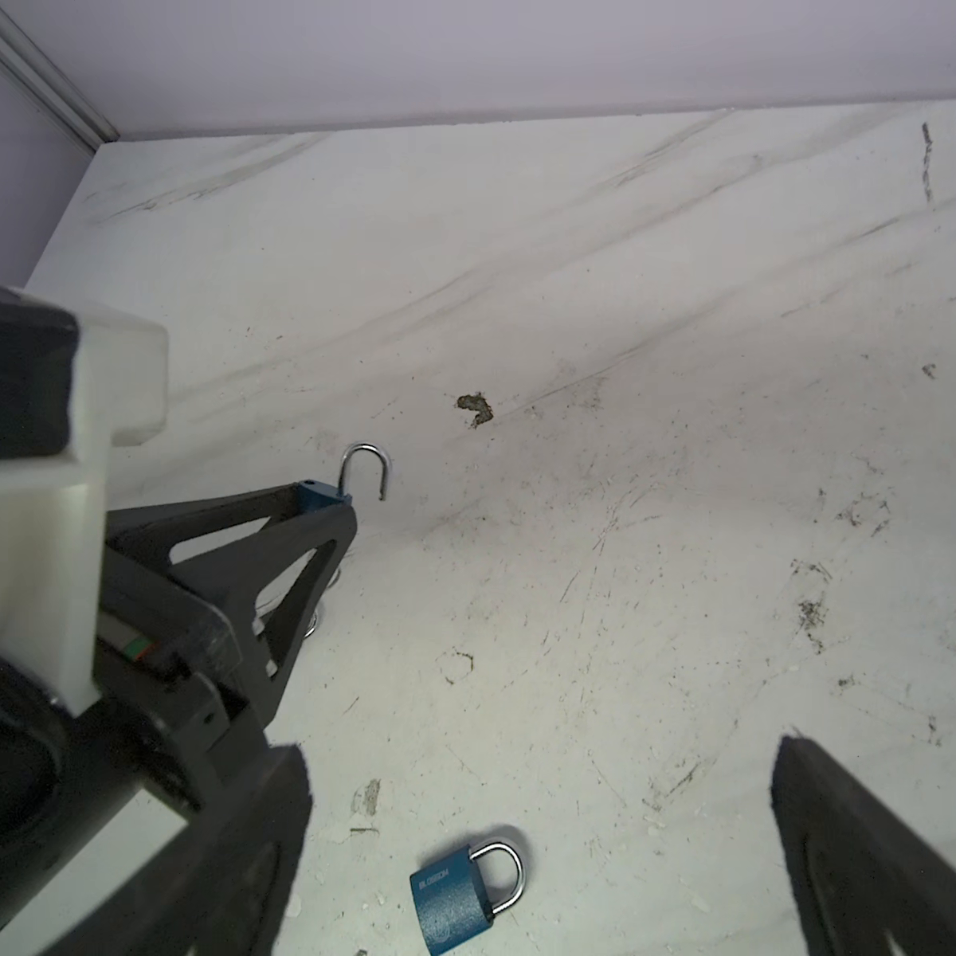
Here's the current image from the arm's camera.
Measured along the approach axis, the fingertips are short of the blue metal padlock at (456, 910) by 9 cm.
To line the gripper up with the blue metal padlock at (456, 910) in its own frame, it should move 4 cm to the left and 24 cm down.
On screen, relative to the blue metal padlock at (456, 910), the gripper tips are higher.
